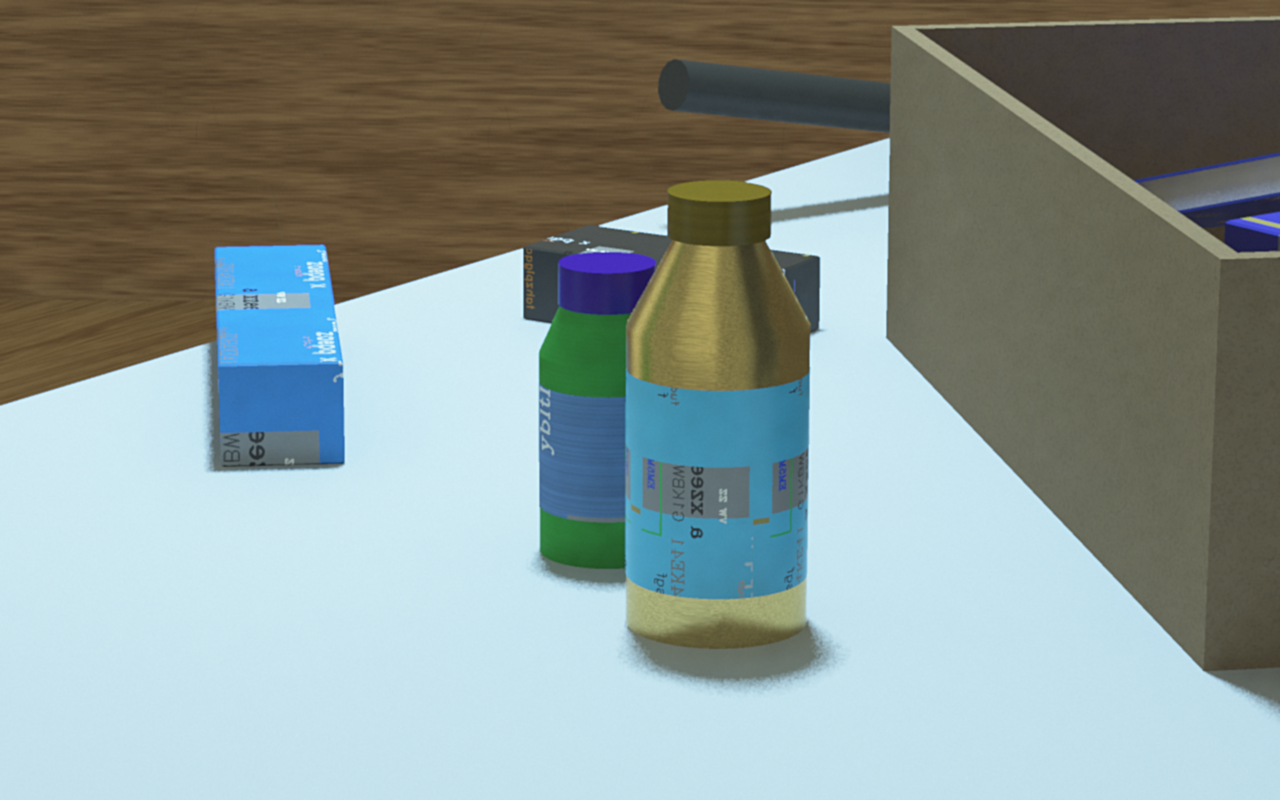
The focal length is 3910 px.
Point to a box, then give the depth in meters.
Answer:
[278,358], 1.313 meters

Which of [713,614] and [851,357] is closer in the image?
[713,614]

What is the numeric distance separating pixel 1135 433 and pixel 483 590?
0.202 metres

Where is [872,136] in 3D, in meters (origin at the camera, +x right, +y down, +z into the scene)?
(0.298, -0.337, 5.009)

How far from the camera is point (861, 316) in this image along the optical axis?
1527 mm

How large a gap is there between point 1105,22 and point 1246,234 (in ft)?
0.819

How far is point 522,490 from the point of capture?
1.289 m

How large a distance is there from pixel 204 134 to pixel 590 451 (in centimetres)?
390.7

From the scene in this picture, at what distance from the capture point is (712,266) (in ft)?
3.650

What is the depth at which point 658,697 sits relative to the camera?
42.86 inches

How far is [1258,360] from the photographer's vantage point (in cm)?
109.0

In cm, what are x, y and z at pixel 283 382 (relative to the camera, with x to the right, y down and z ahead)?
(-11.9, -0.6, 130.9)

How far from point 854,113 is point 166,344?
10.677 ft

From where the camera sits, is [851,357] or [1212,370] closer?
[1212,370]

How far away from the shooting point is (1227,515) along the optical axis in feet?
3.611

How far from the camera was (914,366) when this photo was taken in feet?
4.750

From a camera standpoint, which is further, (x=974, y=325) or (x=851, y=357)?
(x=851, y=357)

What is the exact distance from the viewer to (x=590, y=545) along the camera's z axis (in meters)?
1.203
